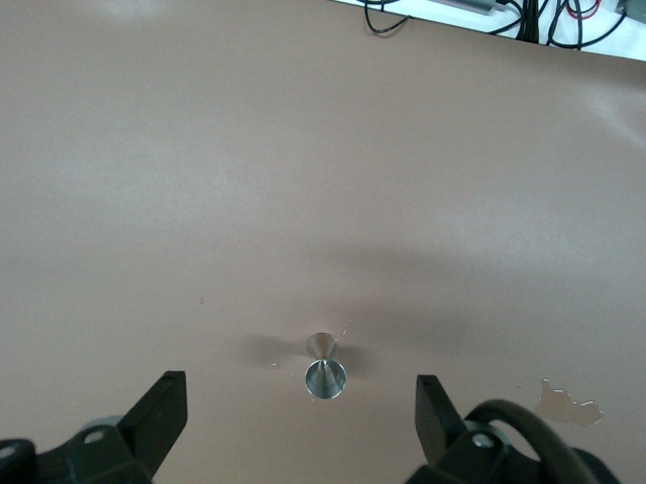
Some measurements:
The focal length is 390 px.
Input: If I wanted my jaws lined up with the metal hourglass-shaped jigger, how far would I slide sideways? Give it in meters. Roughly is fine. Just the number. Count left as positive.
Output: -0.01
